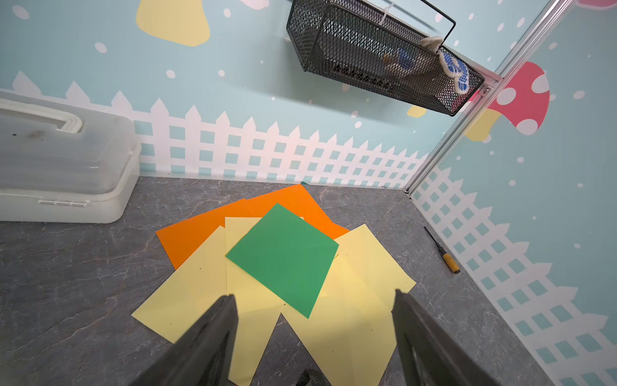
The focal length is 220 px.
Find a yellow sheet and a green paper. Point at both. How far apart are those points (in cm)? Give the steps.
Yellow sheet: at (193, 287), depth ≈ 36.6 cm
Green paper: at (286, 253), depth ≈ 47.4 cm
Gap in the image plane ≈ 14.6 cm
Depth gap = 47.4 - 36.6 = 10.8 cm
Distance = √(gap in the image plane² + depth gap²) = √(14.6² + 10.8²) = 18.2 cm
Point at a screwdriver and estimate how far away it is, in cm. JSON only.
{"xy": [451, 263], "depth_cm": 63.3}
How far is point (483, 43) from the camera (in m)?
0.589
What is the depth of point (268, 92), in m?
0.498
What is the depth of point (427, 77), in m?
0.385
